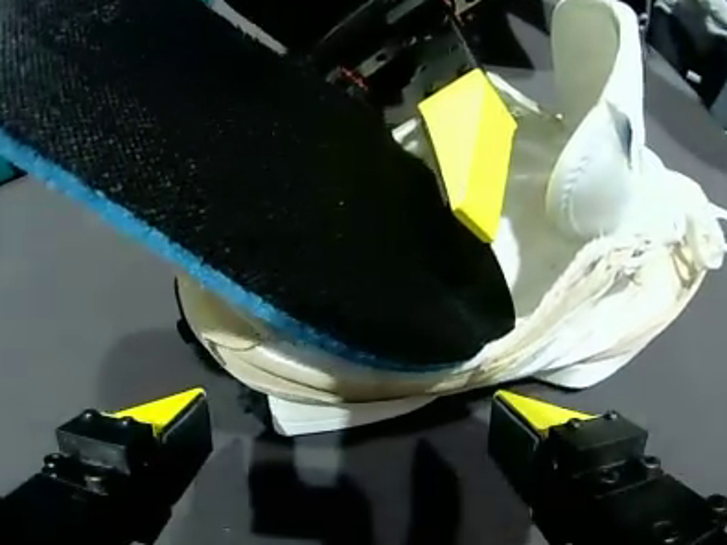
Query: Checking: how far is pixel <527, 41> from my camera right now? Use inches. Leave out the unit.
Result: 13.3
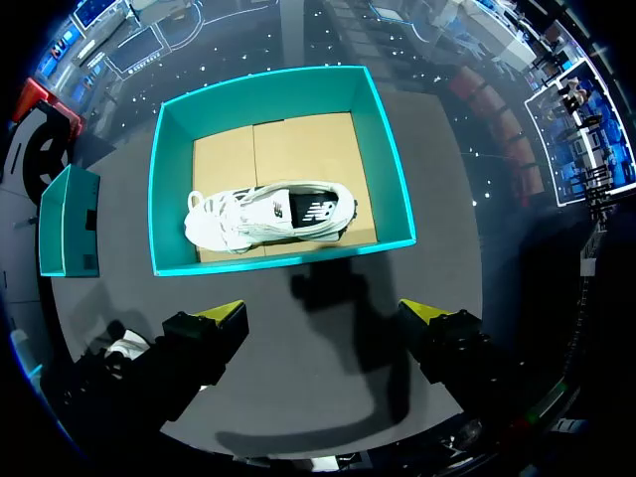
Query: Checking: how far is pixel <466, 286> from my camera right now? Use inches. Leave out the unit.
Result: 15.8
